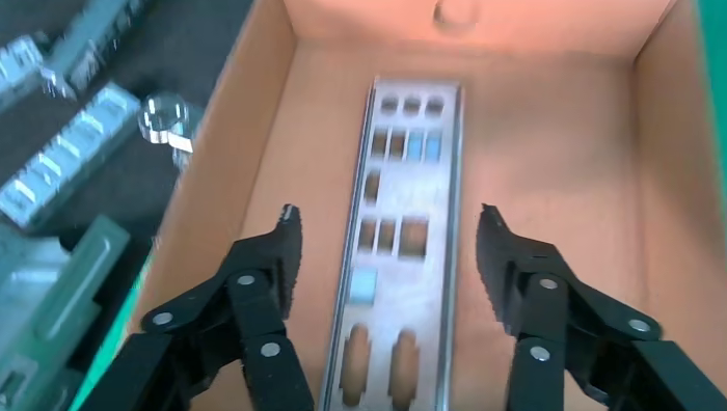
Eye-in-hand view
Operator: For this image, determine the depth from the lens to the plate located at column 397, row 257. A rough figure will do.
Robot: 24 cm
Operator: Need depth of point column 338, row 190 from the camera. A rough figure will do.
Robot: 26 cm
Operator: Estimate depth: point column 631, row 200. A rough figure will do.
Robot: 24 cm
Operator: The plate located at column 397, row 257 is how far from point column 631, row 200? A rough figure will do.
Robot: 13 cm
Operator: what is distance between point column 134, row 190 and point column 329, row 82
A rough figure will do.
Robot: 16 cm
